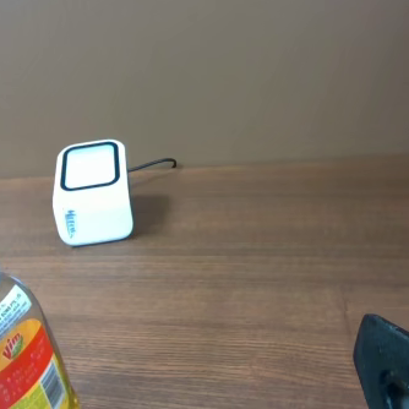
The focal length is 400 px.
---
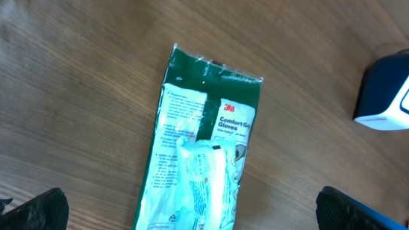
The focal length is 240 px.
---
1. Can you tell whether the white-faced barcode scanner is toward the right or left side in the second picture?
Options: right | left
right
